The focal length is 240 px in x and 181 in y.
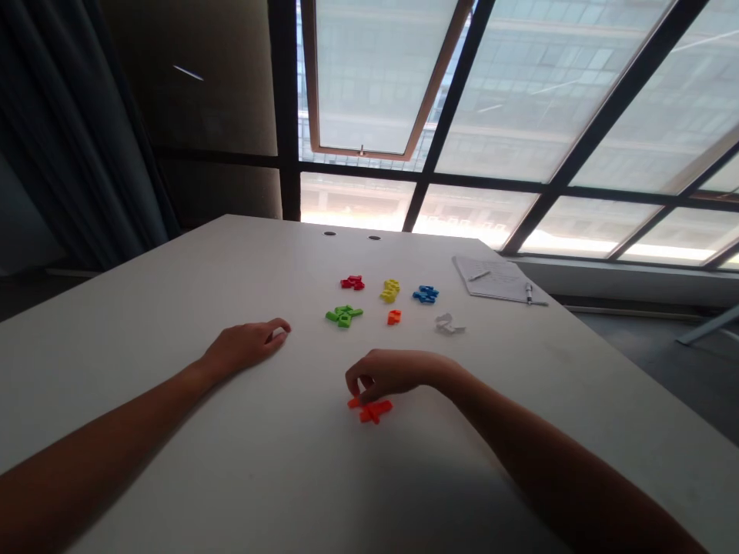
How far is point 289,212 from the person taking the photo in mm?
1593

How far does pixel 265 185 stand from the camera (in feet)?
4.850

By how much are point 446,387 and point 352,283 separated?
423 mm

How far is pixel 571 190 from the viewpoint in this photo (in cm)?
159.6

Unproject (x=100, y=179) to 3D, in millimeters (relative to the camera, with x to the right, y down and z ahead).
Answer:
(-1425, -691, 1146)

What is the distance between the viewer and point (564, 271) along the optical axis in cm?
168.7

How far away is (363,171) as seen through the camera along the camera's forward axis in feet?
4.954

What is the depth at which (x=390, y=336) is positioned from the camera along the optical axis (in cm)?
50.4

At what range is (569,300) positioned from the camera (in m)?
1.937

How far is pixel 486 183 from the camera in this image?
5.260ft

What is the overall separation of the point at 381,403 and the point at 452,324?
0.286m

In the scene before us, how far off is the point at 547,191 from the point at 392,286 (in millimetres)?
1673

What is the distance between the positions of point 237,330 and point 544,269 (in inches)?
73.46

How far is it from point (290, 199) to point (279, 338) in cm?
142.9

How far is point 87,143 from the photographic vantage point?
3.348ft

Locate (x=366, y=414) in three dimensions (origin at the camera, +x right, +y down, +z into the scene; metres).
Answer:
(-0.006, 0.260, 0.343)

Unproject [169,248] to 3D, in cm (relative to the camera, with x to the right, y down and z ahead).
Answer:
(-57.9, -11.0, 64.5)
